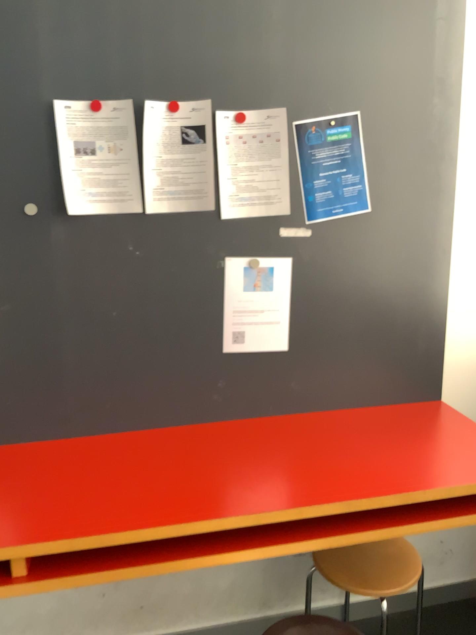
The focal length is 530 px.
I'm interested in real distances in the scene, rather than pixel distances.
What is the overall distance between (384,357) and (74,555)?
1.10 metres

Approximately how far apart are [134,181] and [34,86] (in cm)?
34

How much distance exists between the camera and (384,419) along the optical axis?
1.69m

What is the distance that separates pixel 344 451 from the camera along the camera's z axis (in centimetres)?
150

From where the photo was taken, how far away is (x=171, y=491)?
4.32 ft

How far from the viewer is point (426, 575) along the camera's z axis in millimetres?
2086

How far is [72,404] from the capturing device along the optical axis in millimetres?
1580

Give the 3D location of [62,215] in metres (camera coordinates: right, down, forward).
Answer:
(-0.48, -0.26, 1.48)

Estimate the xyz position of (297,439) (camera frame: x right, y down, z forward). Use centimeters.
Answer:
(18, 38, 158)

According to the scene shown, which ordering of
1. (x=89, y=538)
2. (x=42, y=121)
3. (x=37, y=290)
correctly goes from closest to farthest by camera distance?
(x=89, y=538), (x=42, y=121), (x=37, y=290)

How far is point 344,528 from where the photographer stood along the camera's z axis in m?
1.31

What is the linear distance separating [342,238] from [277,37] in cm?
61

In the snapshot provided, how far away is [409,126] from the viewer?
1.64m

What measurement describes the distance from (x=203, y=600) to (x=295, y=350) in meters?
0.95

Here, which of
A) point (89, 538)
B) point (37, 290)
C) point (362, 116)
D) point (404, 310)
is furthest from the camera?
point (404, 310)

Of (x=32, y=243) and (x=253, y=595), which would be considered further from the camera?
(x=253, y=595)

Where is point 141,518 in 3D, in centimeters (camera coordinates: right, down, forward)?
(-22, 47, 122)

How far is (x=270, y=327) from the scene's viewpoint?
1669 mm

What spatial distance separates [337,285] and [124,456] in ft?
2.71

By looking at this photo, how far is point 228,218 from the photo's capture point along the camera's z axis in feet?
5.16

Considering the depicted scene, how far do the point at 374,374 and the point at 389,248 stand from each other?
1.39ft

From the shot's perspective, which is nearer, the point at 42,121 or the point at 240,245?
the point at 42,121
